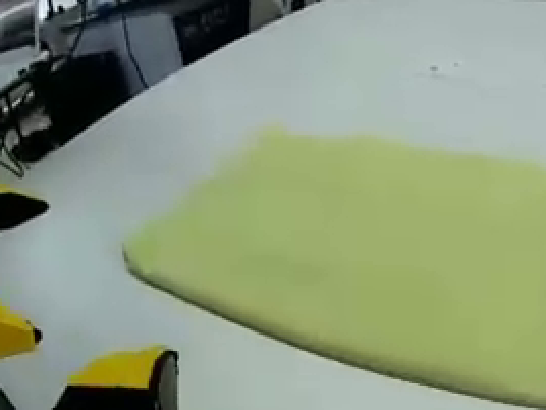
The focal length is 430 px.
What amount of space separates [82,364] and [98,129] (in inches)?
17.49

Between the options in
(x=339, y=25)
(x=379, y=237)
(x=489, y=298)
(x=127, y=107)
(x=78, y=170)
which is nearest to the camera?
(x=489, y=298)

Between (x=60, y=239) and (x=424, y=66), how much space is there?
516 mm

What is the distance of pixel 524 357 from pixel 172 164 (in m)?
0.40

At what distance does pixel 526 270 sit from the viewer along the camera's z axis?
0.775ft

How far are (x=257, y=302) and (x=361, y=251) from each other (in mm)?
80

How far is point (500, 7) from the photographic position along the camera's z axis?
0.80 metres

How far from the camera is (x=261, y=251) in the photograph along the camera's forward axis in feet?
1.04

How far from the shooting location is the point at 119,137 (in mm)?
582

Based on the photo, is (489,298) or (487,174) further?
(487,174)

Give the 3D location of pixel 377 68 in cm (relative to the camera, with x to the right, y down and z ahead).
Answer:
(14.6, -19.7, 58.5)

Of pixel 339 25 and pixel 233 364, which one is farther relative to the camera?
pixel 339 25

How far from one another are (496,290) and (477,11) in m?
0.80

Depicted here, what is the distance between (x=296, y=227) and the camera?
331 mm

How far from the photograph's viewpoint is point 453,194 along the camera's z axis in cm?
31.7

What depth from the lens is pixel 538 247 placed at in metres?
0.25

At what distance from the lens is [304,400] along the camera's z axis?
216 mm

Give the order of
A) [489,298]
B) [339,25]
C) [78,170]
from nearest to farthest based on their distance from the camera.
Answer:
[489,298]
[78,170]
[339,25]

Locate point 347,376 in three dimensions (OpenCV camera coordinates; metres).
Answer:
(0.036, 0.094, 0.221)

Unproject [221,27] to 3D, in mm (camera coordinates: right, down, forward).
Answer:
(-349, -1000, 2352)

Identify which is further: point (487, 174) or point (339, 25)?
point (339, 25)

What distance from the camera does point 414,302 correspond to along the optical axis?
0.24 meters

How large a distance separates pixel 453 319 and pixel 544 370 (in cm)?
6.2
